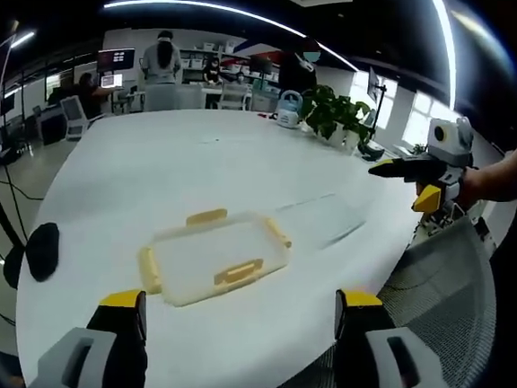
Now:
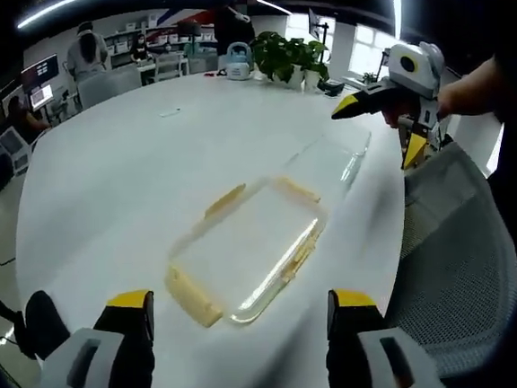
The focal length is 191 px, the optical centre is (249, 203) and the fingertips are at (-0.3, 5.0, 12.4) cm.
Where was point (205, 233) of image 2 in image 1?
[181, 236]
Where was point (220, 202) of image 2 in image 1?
[199, 217]
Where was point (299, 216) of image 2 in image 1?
[262, 251]
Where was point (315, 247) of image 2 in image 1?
[260, 280]
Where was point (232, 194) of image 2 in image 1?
[213, 214]
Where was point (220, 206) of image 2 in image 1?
[200, 220]
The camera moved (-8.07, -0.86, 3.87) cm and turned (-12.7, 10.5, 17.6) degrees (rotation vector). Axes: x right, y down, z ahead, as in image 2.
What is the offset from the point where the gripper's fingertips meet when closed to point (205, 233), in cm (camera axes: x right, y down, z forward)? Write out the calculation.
Match in image 1: (181, 236)
Lens distortion: small
With the camera's turn undone = (181, 236) rotated by (12.7, -10.5, -17.6) degrees = (149, 220)
Disparity in x = 149 - 205 = -56 px
Pixels from centre = 149 - 249 = -100 px
Depth = (focal length * move right - pixels from centre * move ahead) / disparity = (191 * (-8.07) - (-100) * 3.87) / (-56) = (-1541.37 - (-387)) / (-56) = -1154.37 / (-56) = 20.6 cm
Right of the camera = (x - centre x) * depth / focal length = (205 - 249) * 20.6 / 191 = -4.7 cm
Down from the camera = (y - centre y) * depth / focal length = (233 - 203) * 20.6 / 191 = 3.2 cm
From the fingertips = (right, down, depth) - fingertips = (-4.7, 3.2, 20.6) - (-0.3, 5.0, 12.4) = (-4.4, -1.8, 8.2) cm
Between the fingers? no
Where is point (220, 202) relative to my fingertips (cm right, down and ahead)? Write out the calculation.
Match in image 1: (199, 217)
Lens distortion: small
With the camera's turn undone = (199, 217) rotated by (12.7, -10.5, -17.6) degrees = (160, 196)
Disparity in x = 160 - 220 = -60 px
Pixels from centre = 160 - 249 = -89 px
Depth = (focal length * move right - pixels from centre * move ahead) / disparity = (191 * (-8.07) - (-89) * 3.87) / (-60) = (-1541.37 - (-344.43)) / (-60) = -1196.94 / (-60) = 19.9 cm
Right of the camera = (x - centre x) * depth / focal length = (220 - 249) * 19.9 / 191 = -3.0 cm
Down from the camera = (y - centre y) * depth / focal length = (202 - 203) * 19.9 / 191 = -0.1 cm
From the fingertips = (right, down, depth) - fingertips = (-3.0, -0.1, 19.9) - (-0.3, 5.0, 12.4) = (-2.7, -5.1, 7.5) cm
Between the fingers? no
